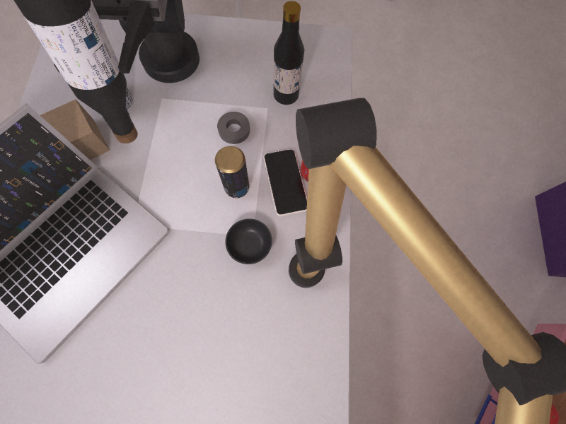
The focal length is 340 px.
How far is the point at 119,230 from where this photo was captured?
676 millimetres

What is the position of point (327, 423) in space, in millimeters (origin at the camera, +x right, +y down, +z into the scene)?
(78, 369, 597)

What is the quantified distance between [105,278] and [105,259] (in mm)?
35

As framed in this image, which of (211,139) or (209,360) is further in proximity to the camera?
(211,139)

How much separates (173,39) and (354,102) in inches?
23.52

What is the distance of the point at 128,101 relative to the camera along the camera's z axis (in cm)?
75.5

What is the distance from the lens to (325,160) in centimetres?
28.7

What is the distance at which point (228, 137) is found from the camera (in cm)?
73.9

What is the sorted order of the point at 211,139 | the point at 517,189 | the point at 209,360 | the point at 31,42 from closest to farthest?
the point at 209,360 < the point at 211,139 < the point at 517,189 < the point at 31,42

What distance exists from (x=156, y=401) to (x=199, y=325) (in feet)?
0.464

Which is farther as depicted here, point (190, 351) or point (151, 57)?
point (151, 57)

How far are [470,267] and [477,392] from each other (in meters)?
1.313

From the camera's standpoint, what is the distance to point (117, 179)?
2.369 ft

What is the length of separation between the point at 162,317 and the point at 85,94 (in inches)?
16.49

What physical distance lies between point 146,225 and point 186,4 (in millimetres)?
1631

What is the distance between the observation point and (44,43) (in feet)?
1.073

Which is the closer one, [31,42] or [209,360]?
[209,360]

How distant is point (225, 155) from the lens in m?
0.598

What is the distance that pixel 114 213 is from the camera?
0.684 m

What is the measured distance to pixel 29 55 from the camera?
1.693 metres

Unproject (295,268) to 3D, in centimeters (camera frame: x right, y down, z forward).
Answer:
(2.3, 10.7, 64.2)

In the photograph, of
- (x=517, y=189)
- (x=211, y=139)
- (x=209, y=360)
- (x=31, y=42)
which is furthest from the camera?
(x=31, y=42)

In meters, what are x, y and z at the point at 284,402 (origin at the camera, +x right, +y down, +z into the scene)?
(0.002, 0.336, 0.604)
